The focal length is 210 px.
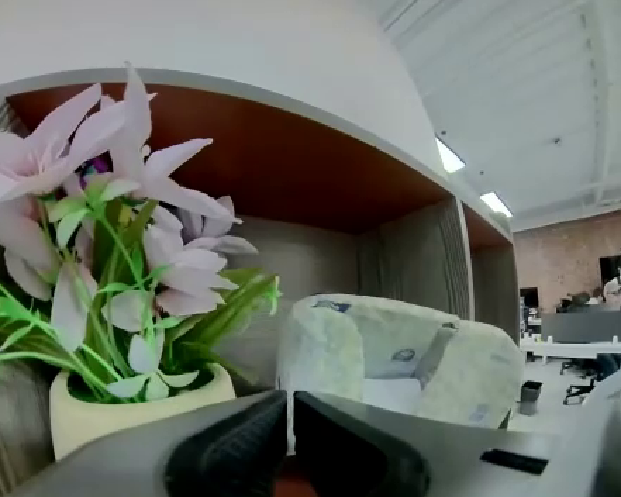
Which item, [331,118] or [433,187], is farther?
[433,187]

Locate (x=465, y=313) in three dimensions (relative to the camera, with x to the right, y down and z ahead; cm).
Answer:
(12.8, 4.8, 15.0)

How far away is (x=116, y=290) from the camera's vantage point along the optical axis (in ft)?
0.20

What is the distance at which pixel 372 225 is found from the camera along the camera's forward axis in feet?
0.81

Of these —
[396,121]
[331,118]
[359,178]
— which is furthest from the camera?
[396,121]

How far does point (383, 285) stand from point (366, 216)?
78mm

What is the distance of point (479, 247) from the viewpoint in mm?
326

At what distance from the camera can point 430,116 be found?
188.7 cm

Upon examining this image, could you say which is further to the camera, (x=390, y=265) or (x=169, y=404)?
(x=390, y=265)

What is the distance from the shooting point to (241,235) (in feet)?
0.66

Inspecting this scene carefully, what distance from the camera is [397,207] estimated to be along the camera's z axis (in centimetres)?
20.3

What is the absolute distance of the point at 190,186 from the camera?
0.471ft

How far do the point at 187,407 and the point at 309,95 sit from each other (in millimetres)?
402

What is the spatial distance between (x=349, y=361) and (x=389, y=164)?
130 millimetres

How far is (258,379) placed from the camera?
17.2 centimetres

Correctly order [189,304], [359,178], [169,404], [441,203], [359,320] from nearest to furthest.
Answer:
[169,404] → [189,304] → [359,320] → [359,178] → [441,203]

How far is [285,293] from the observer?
0.690 feet

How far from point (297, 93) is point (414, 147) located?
0.934 feet

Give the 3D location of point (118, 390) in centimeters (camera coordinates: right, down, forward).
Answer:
(-6.5, 4.5, 4.5)

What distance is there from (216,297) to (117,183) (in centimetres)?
6.7

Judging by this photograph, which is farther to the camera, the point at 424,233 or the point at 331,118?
the point at 424,233

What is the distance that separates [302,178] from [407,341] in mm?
140

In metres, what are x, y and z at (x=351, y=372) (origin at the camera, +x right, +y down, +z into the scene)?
(0.027, 0.076, 0.117)
